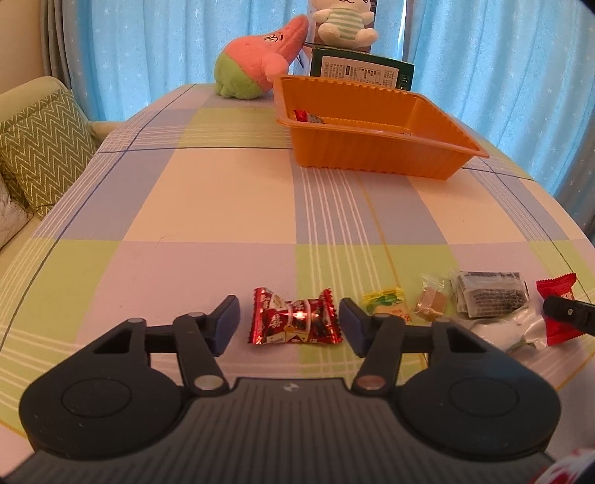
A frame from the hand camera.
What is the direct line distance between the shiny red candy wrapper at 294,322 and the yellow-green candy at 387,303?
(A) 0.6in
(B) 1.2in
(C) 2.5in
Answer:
(C) 2.5in
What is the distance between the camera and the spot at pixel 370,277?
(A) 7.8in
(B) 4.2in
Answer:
(A) 7.8in
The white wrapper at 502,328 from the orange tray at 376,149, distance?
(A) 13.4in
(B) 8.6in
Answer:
(B) 8.6in
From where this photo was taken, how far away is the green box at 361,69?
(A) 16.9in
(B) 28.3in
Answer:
(A) 16.9in
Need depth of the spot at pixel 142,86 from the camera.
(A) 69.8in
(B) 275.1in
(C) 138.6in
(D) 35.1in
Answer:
(D) 35.1in
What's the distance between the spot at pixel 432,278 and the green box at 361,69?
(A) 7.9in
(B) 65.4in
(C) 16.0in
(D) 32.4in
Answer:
(C) 16.0in
